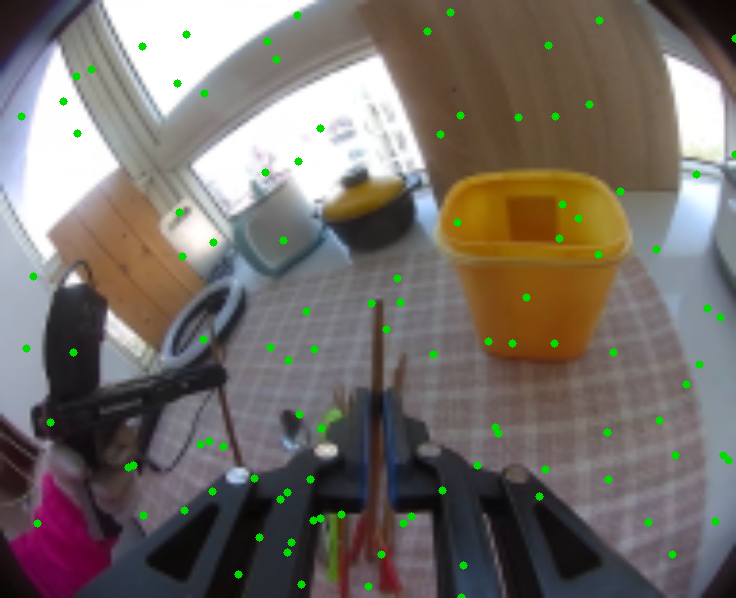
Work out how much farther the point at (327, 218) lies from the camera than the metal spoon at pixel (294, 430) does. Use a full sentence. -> From the camera, the point at (327, 218) is more distant than the metal spoon at pixel (294, 430) by 15.4cm.
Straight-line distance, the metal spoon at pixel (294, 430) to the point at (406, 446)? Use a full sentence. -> As the crow flies, the metal spoon at pixel (294, 430) to the point at (406, 446) is 24.6cm.
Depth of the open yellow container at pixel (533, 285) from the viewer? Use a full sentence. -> The open yellow container at pixel (533, 285) appears at a camera distance of 16.0cm.
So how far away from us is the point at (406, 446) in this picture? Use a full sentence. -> The depth of the point at (406, 446) is 8.2cm.
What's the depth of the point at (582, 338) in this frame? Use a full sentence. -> From the lens, the point at (582, 338) is about 19.1cm away.
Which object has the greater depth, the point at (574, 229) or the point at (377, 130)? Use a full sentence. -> Of the two, the point at (574, 229) and the point at (377, 130), the farther is the point at (377, 130).
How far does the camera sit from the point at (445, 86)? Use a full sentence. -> The point at (445, 86) sits 31.7cm from the camera.
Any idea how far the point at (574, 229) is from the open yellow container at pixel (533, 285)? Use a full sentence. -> The direct distance between the point at (574, 229) and the open yellow container at pixel (533, 285) works out to 11.2cm.
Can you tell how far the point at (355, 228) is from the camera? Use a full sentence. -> The point at (355, 228) has a depth from the camera of 42.1cm.
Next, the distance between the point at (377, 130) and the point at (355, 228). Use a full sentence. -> Between the point at (377, 130) and the point at (355, 228), the distance is 27.9cm.
